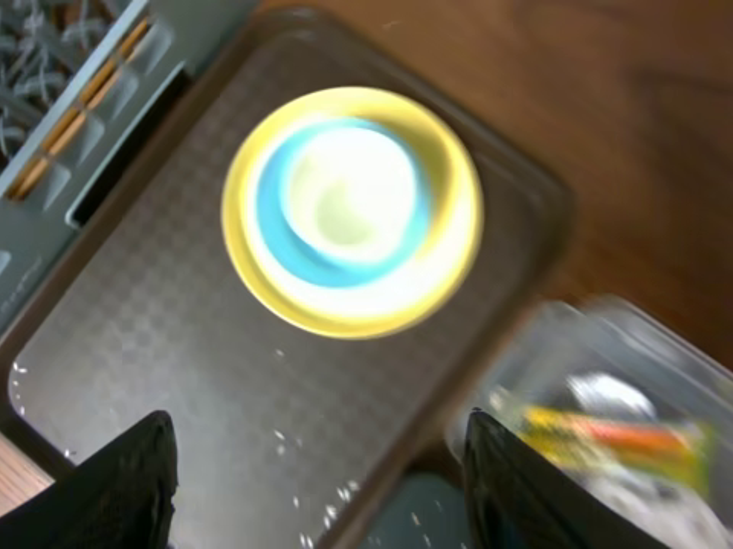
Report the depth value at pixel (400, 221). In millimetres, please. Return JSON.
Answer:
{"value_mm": 313}
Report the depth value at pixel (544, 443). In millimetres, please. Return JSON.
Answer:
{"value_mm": 361}
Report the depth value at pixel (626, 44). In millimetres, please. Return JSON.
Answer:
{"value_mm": 409}
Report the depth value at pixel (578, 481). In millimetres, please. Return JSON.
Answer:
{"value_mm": 354}
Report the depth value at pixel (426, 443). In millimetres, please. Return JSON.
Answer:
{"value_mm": 377}
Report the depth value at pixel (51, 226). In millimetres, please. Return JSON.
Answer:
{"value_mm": 337}
